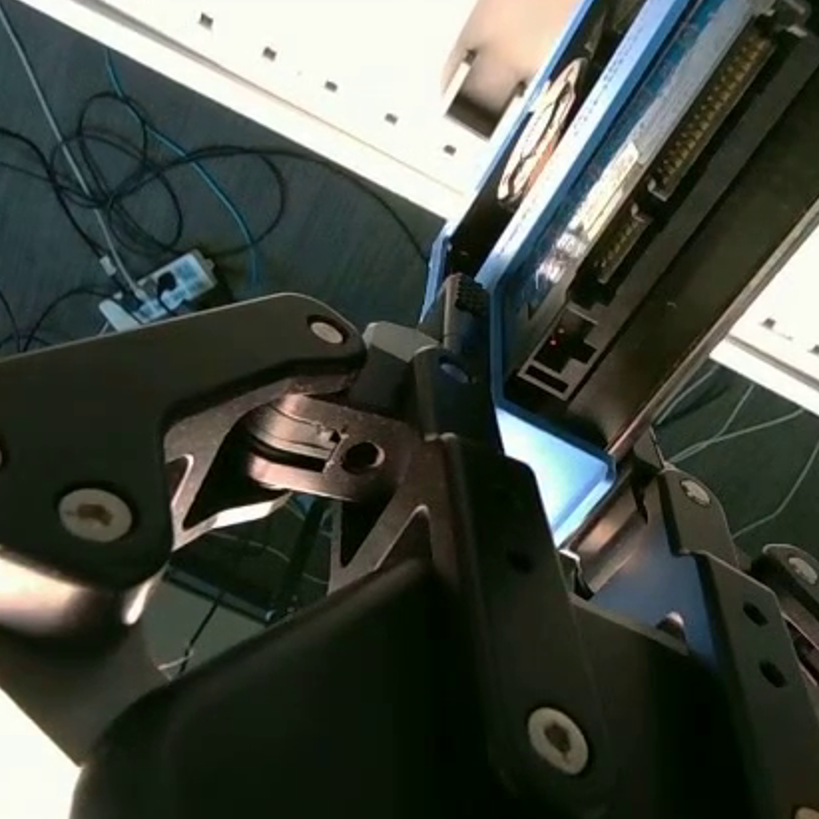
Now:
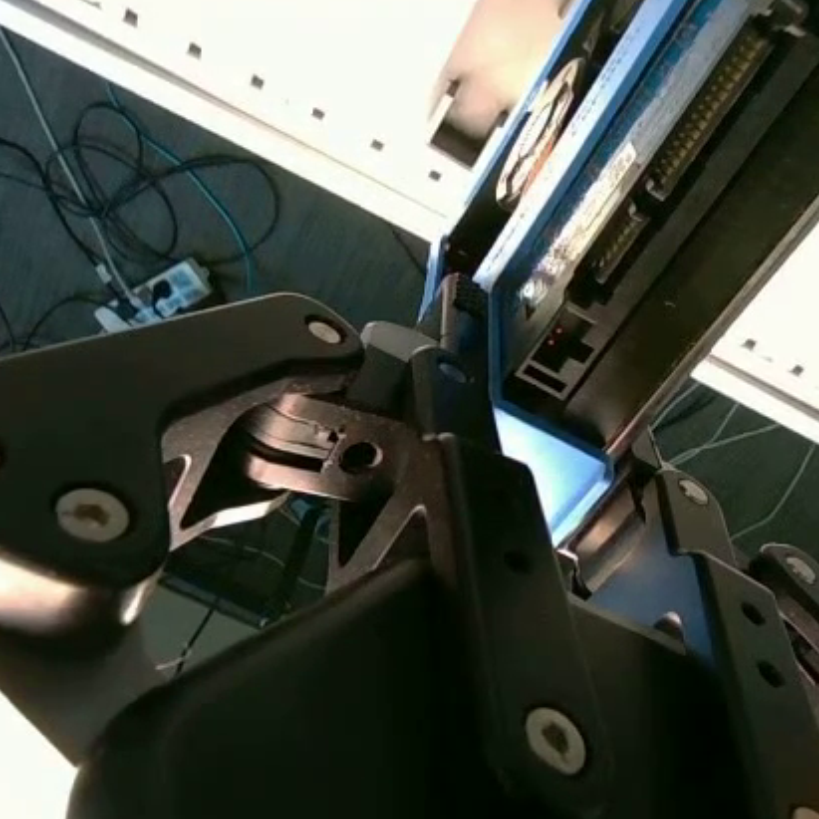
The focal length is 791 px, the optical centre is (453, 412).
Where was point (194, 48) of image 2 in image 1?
[205, 19]
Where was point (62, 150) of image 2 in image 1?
[66, 141]
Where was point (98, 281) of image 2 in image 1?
[103, 274]
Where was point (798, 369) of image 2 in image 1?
[817, 349]
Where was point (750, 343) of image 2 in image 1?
[769, 322]
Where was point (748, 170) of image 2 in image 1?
moved
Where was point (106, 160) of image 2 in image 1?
[111, 151]
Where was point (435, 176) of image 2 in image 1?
[450, 150]
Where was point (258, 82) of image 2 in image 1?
[270, 54]
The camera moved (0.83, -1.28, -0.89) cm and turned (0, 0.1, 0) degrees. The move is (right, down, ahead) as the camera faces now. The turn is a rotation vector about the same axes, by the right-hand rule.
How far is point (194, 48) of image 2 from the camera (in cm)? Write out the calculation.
Same point in image 1: (205, 19)
Lens distortion: small
Corrected for the turn = (205, 19) rotated by (0, -0.1, 0) degrees = (203, 19)
Parallax in y = 19 - 48 = -29 px
Pixels from centre = 19 - 412 = -393 px
Depth = (focal length * move down - pixels from centre * move ahead) / parallax = (791 * (-1.28) - (-393) * (-0.89)) / (-29) = (-1012.48 - 349.77) / (-29) = -1362.25 / (-29) = 47.0 cm
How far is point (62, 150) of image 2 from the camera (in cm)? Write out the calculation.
Same point in image 1: (66, 141)
Lens distortion: small
Corrected for the turn = (66, 141) rotated by (0, -0.1, 0) degrees = (64, 141)
Parallax in y = 141 - 150 = -9 px, too small to triangulate
Estimated depth: about 132.5 cm
